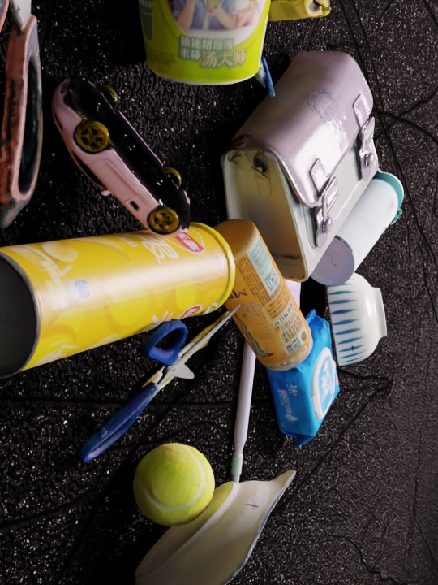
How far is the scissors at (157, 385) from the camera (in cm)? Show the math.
Opposite edges: (80, 460), (236, 309)
Physical size across the line of sight ~ 16.0 cm
Size in the image = sqrt((236 - 80)**2 + (460 - 309)**2) = 217 px
Focal length ~ 740 px
Distance from the camera = focal length * physical size / size in the image = 740 * 16.0 / 217 = 54.6 cm
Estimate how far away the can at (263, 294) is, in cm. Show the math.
Opposite edges: (218, 224), (294, 367)
Physical size across the line of sight ~ 14.5 cm
Size in the image = sqrt((294 - 218)**2 + (367 - 224)**2) = 162 px
Distance from the camera = focal length * physical size / size in the image = 740 * 14.5 / 162 = 66.2 cm
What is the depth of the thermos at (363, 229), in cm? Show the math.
Opposite edges: (397, 179), (328, 287)
Physical size across the line of sight ~ 16.1 cm
Size in the image = sqrt((397 - 328)**2 + (287 - 179)**2) = 128 px
Distance from the camera = focal length * physical size / size in the image = 740 * 16.1 / 128 = 93.1 cm
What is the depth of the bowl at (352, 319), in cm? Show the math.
Opposite edges: (351, 275), (366, 359)
Physical size across the line of sight ~ 10.4 cm
Size in the image = sqrt((366 - 351)**2 + (359 - 275)**2) = 85 px
Distance from the camera = focal length * physical size / size in the image = 740 * 10.4 / 85 = 90.5 cm
